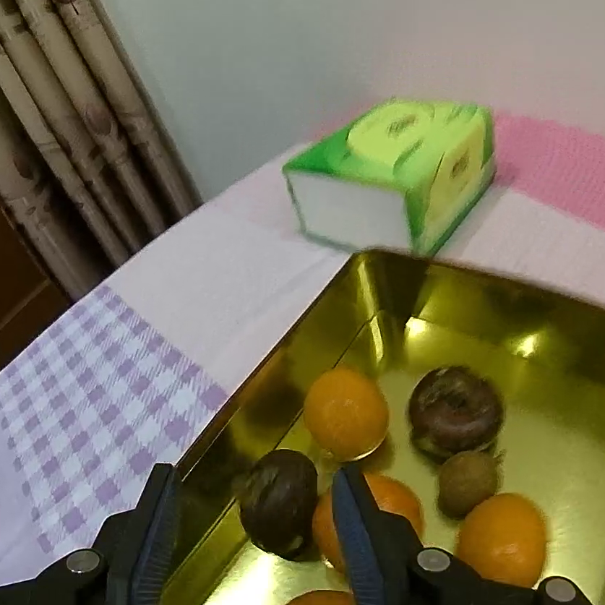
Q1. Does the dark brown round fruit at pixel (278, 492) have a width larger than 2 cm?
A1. Yes

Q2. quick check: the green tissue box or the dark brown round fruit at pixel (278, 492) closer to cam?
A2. The dark brown round fruit

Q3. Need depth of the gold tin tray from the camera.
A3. Approximately 15.3 cm

